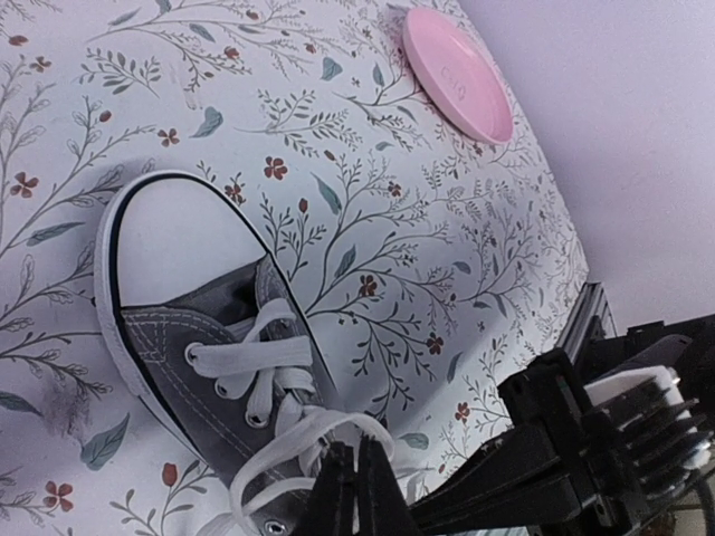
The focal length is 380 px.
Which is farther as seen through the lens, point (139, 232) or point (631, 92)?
point (631, 92)

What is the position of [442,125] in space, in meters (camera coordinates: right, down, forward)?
(0.093, -0.144, 0.376)

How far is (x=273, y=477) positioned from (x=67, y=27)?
262 mm

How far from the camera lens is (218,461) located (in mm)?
127

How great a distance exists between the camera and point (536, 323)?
397 mm

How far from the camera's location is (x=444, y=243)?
31.6 cm

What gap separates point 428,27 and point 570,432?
1.470 feet

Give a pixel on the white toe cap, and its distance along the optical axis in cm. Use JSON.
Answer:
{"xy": [179, 240], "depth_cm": 13.4}

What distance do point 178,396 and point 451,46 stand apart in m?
0.491

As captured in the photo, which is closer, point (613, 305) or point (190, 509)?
point (190, 509)

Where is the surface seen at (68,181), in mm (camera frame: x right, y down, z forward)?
(-137, -39, 145)

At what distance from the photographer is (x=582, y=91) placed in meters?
0.531

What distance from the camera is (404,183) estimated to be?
0.303 m

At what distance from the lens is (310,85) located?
10.45 inches

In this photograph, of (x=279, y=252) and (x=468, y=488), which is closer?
(x=468, y=488)

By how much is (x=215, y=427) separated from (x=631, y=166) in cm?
70.2

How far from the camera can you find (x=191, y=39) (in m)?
0.207

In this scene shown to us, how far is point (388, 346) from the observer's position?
0.246 metres
